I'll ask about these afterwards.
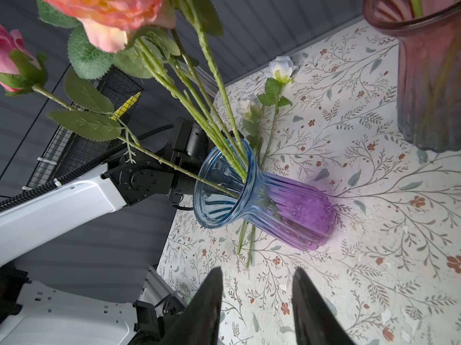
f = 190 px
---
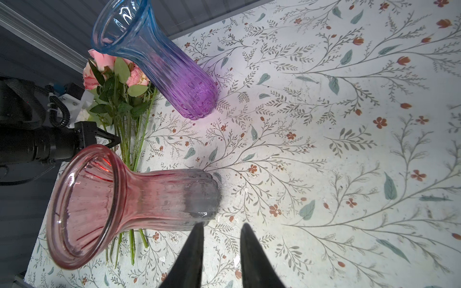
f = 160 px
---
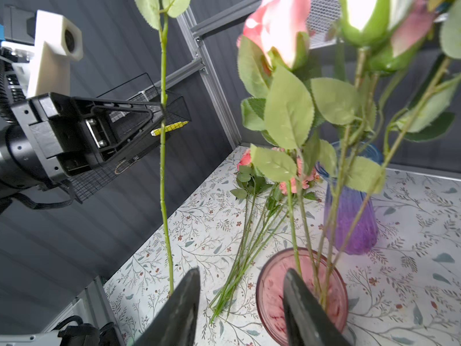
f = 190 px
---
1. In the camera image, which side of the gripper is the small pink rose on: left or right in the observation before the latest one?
Left.
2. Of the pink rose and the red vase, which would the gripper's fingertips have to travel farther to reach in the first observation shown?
The red vase.
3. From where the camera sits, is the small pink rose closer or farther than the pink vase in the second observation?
Farther.
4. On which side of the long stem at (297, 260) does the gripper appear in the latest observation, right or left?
Left.
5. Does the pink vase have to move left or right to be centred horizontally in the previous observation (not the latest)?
Right.
